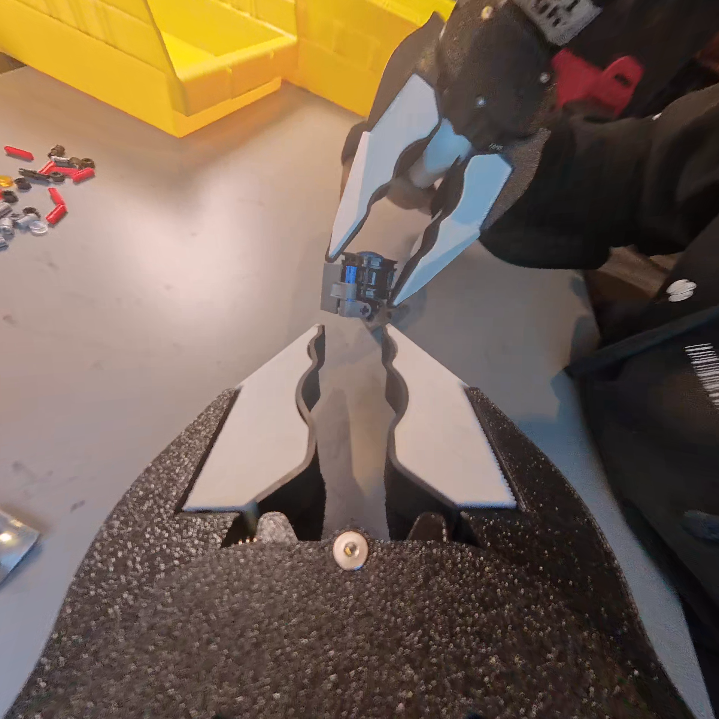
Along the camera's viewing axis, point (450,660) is 0.04 m out.
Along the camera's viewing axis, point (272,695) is 0.04 m out.
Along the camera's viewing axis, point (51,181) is 0.22 m out.
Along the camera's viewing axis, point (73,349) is 0.16 m out.
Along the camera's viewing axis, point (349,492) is 0.16 m out.
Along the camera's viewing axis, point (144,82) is 0.25 m out.
